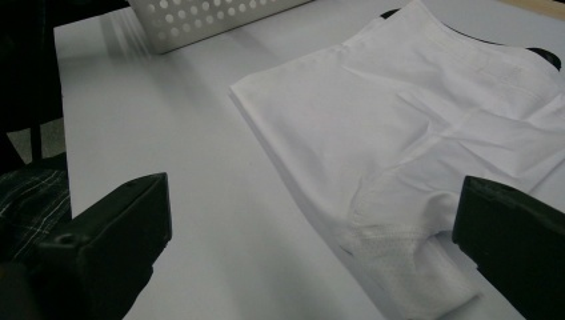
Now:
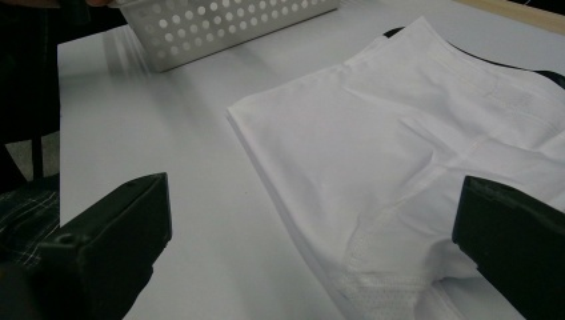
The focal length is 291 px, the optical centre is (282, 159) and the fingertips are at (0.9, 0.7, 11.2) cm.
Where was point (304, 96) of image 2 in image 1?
[304, 75]
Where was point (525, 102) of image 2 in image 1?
[515, 76]
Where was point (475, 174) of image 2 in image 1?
[467, 143]
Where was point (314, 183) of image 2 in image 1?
[317, 152]
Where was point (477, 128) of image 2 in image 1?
[470, 101]
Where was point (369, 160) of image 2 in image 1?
[369, 131]
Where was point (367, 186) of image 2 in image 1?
[367, 153]
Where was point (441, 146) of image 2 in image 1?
[436, 117]
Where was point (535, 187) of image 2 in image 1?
[522, 152]
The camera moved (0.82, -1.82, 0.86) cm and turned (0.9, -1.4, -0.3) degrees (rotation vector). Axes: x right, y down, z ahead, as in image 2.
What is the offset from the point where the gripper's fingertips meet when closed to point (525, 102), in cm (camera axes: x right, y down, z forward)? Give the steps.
Match in image 1: (515, 76)
Lens distortion: small
Without the rotation = (515, 76) rotated by (-0.9, 1.4, 0.3) degrees = (526, 81)
Shift in y = 81 - 102 = -21 px
Pixels from centre = 81 - 159 = -78 px
Depth = (focal length * move down - pixels from centre * move ahead) / shift = (291 * (-1.82) - (-78) * 0.86) / (-21) = (-529.62 - (-67.08)) / (-21) = -462.54 / (-21) = 22.0 cm
Right of the camera: about 18.7 cm
Down from the camera: about -4.4 cm
Offset = (right, down, depth) - fingertips = (18.7, -4.4, 22.0) - (0.9, 0.7, 11.2) = (17.8, -5.1, 10.8) cm
If I closed now, would that point be between the fingertips? no
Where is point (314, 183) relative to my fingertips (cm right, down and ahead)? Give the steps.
Match in image 1: (317, 152)
Lens distortion: small
Without the rotation = (317, 152) rotated by (-0.9, 1.4, 0.3) degrees = (324, 157)
Shift in y = 157 - 183 = -26 px
Pixels from centre = 157 - 159 = -2 px
Depth = (focal length * move down - pixels from centre * move ahead) / shift = (291 * (-1.82) - (-2) * 0.86) / (-26) = (-529.62 - (-1.72)) / (-26) = -527.9 / (-26) = 20.3 cm
Right of the camera = (x - centre x) * depth / focal length = (314 - 282) * 20.3 / 291 = 2.2 cm
Down from the camera = (y - centre y) * depth / focal length = (183 - 159) * 20.3 / 291 = 1.7 cm
Offset = (right, down, depth) - fingertips = (2.2, 1.7, 20.3) - (0.9, 0.7, 11.2) = (1.3, 1.0, 9.1) cm
If I closed now, would that point be between the fingertips? no
